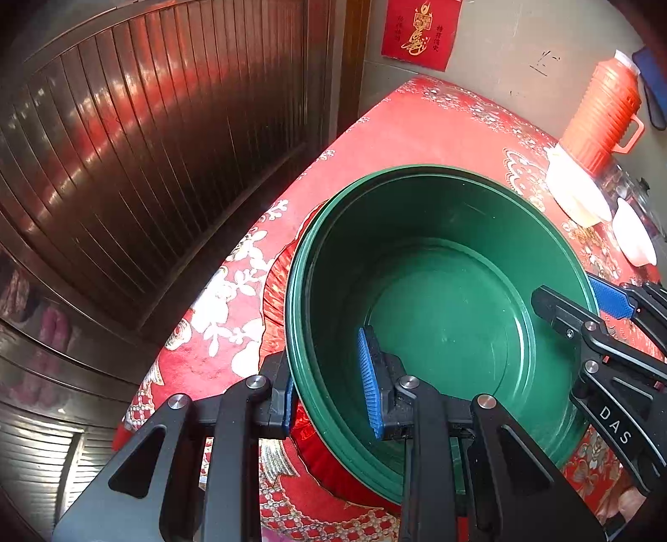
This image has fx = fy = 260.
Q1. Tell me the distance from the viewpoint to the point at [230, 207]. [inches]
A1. Approximately 18.7 inches.

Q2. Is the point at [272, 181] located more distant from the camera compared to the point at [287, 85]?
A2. yes

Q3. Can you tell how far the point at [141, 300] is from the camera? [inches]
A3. 13.2 inches, roughly.

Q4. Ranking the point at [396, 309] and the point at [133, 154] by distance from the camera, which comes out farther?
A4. Probably the point at [133, 154].

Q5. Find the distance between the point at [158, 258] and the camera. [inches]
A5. The point at [158, 258] sits about 13.7 inches away.

